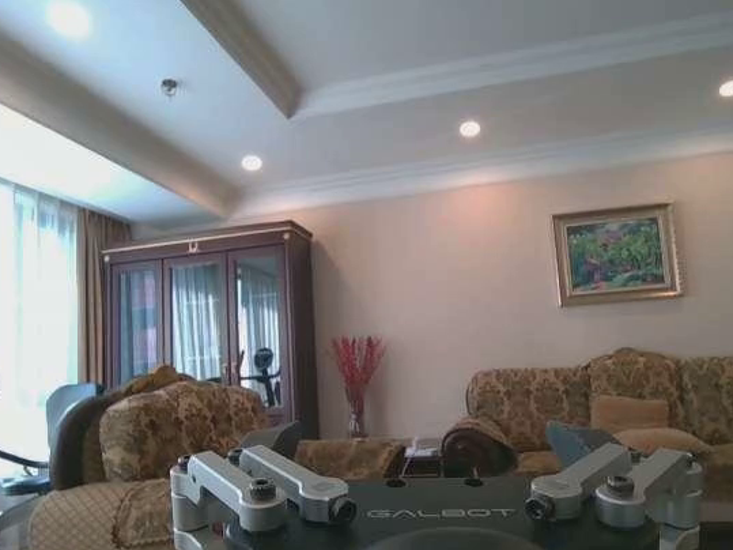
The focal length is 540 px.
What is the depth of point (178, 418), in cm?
189.6
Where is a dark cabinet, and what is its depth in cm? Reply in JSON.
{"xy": [212, 327], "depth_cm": 377.7}
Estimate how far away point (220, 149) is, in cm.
351.2
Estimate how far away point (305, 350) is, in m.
3.785
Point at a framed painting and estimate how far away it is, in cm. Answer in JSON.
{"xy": [618, 255], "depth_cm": 360.0}
